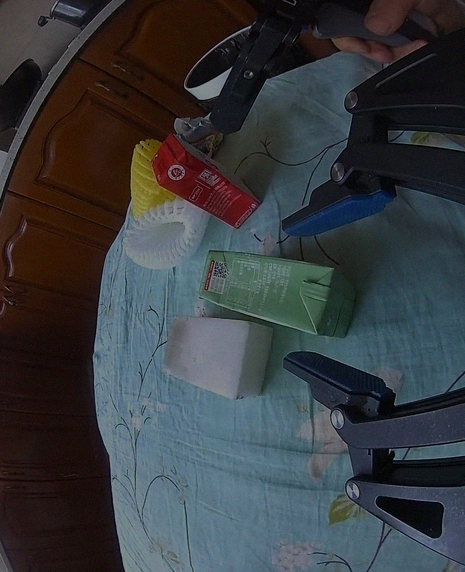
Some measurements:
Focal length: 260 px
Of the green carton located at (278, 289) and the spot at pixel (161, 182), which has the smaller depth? The nearer one is the green carton located at (278, 289).
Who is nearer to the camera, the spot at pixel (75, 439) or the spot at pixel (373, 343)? The spot at pixel (373, 343).
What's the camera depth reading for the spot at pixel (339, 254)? Its depth is about 15.6 cm.
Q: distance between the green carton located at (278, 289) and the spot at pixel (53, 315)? Somewhere around 123.9 cm.
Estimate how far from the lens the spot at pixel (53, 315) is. 100.9 cm from the camera.
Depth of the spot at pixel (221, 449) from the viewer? About 17.1 cm from the camera.
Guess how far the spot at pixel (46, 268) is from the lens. 83.0 cm or so.
